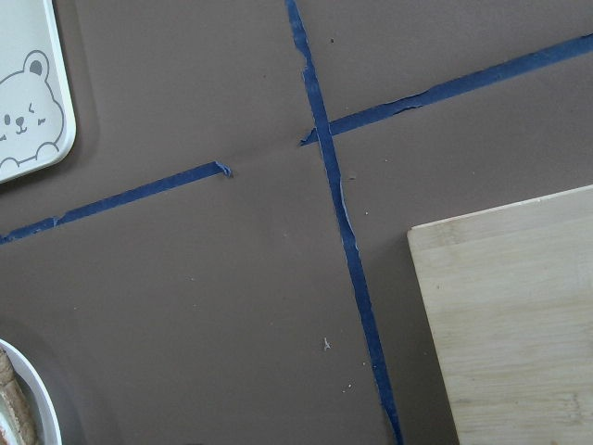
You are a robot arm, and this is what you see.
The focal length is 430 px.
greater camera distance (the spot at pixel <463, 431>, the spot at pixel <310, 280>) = spot at pixel <310, 280>
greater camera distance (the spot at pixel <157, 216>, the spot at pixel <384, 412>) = spot at pixel <157, 216>
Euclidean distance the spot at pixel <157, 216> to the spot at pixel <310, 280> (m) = 0.144
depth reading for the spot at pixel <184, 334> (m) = 0.354
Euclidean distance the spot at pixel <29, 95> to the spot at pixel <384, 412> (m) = 0.416
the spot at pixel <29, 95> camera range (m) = 0.404
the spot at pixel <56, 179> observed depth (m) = 0.398
